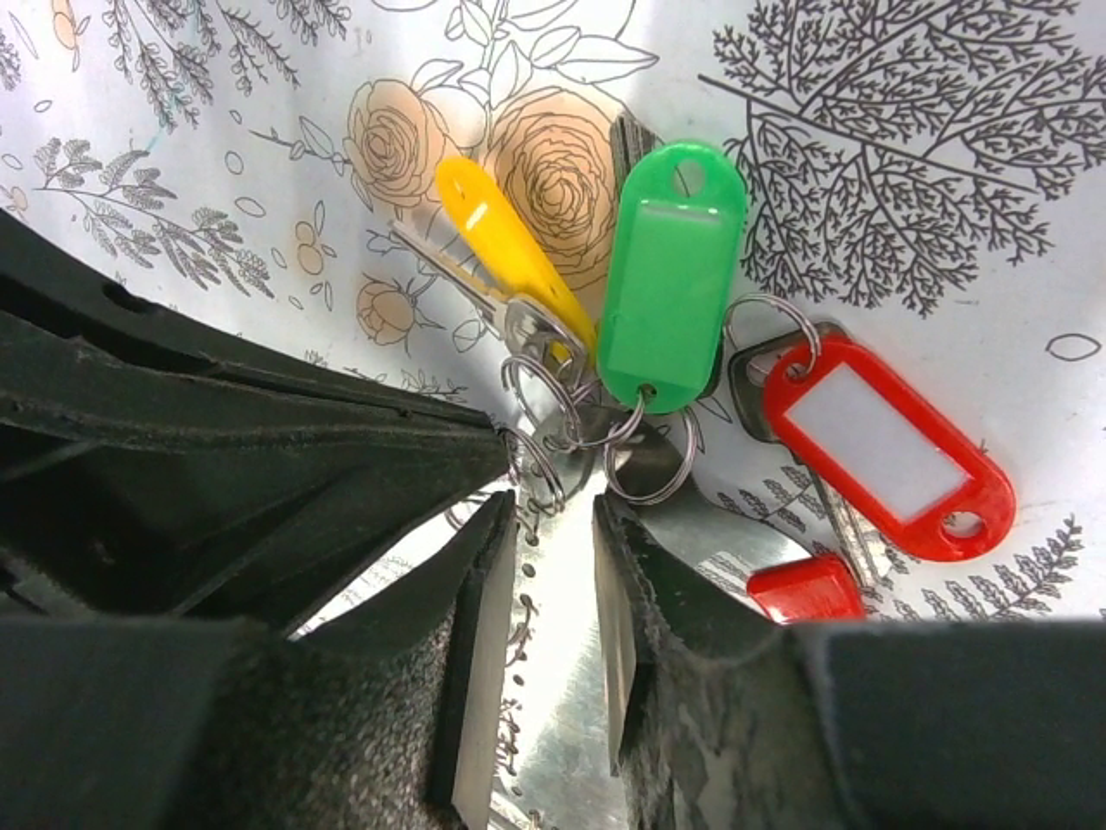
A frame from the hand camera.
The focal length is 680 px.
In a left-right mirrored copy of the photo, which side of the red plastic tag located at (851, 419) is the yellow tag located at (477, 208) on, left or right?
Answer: right
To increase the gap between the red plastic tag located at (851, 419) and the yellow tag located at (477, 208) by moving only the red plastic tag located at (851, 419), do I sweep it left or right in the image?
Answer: right
